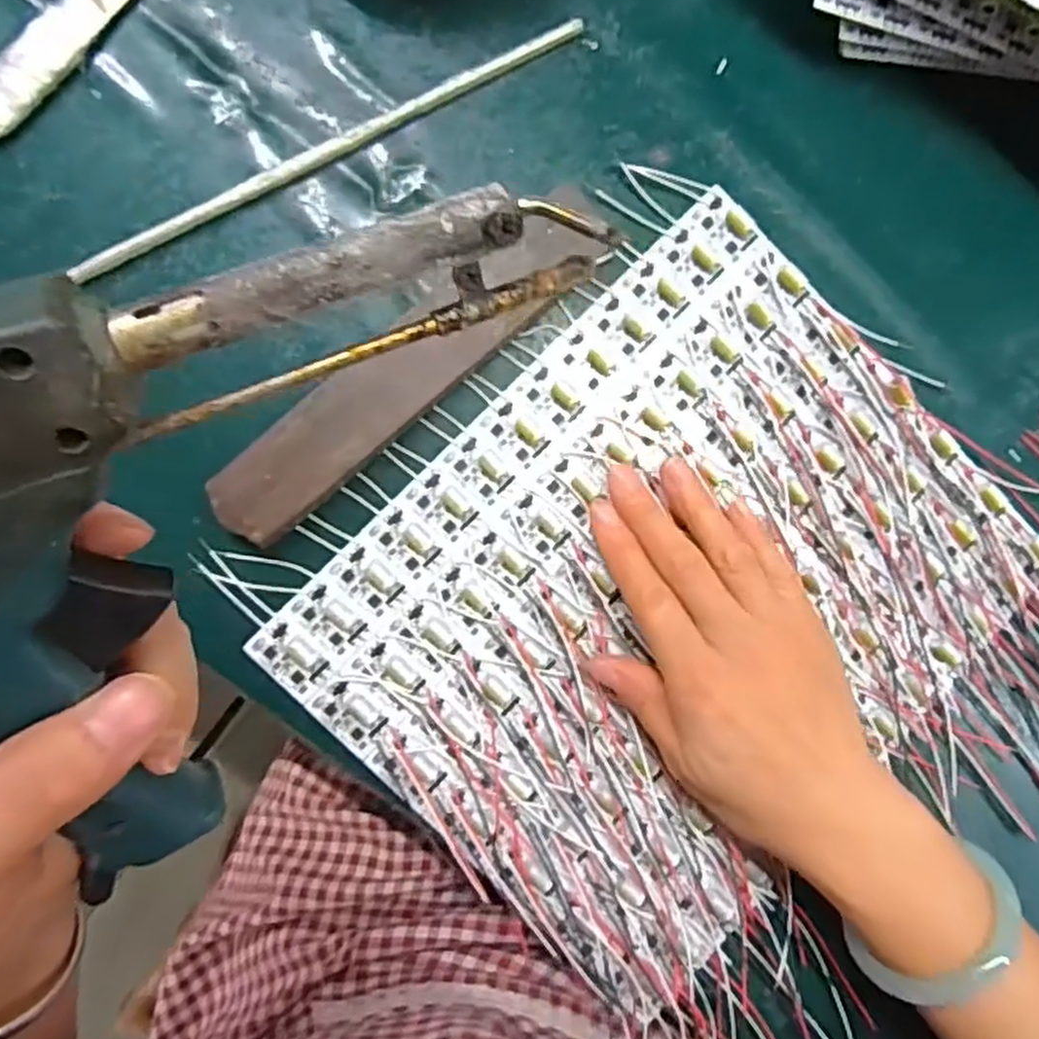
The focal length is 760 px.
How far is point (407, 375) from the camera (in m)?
0.309
